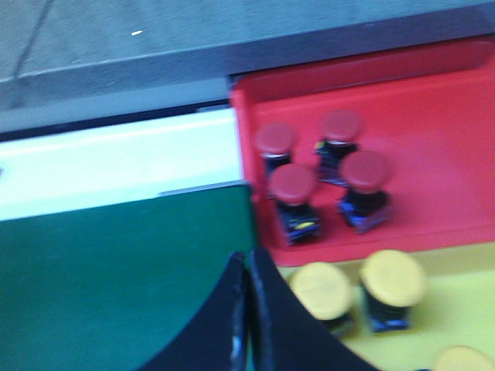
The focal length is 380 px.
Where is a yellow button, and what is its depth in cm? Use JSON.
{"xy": [319, 284], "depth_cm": 25.2}
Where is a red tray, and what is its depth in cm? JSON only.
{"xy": [423, 98], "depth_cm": 44.3}
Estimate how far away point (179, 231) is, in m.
0.30
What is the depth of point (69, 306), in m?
0.27
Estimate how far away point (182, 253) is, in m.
0.29
